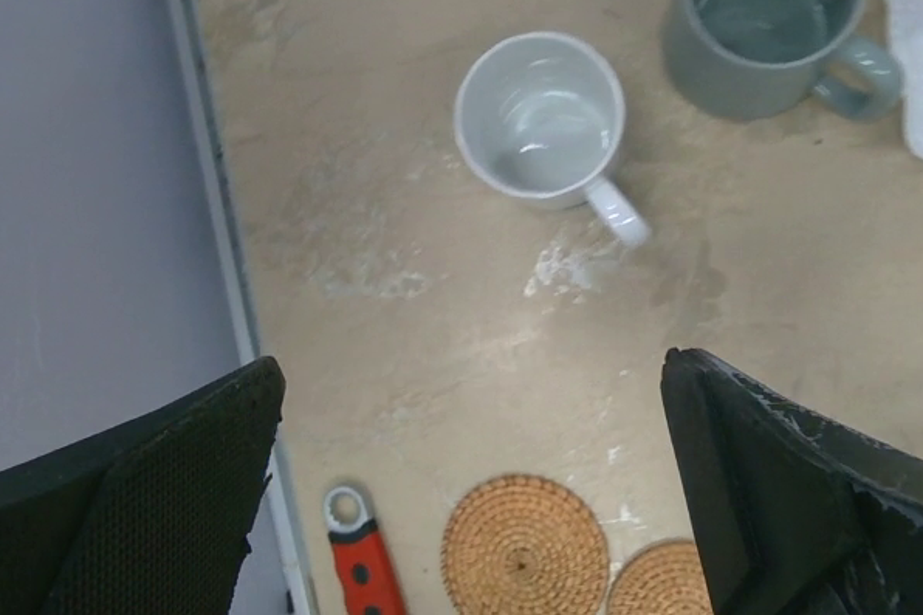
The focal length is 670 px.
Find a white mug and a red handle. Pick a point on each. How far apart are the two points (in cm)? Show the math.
White mug: pixel (542, 106), depth ≈ 42.6 cm
Red handle: pixel (369, 570), depth ≈ 42.3 cm
Offset across the image ≈ 31.7 cm
Depth offset = 42.6 - 42.3 = 0.3 cm
Distance = sqrt(offset across the image^2 + depth offset^2) = sqrt(31.7^2 + 0.3^2) = 31.7 cm
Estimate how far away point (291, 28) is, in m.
0.464
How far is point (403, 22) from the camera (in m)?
0.451
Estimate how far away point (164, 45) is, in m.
0.508
